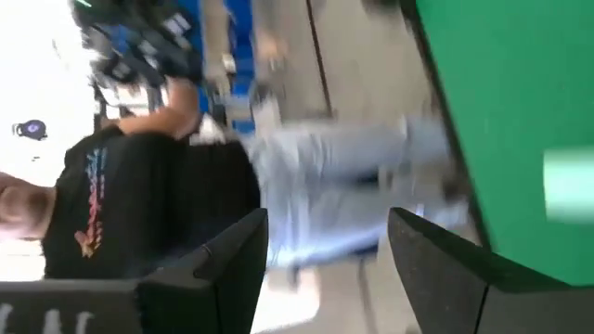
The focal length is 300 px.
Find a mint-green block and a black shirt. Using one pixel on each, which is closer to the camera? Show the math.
Mint-green block: pixel (567, 186), depth: about 18.9 cm
Black shirt: pixel (130, 213), depth: about 54.1 cm
Compare the depths: 18.9 < 54.1
Closer: mint-green block
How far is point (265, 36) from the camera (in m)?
2.577
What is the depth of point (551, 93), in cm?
19.8
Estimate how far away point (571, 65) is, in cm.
18.7
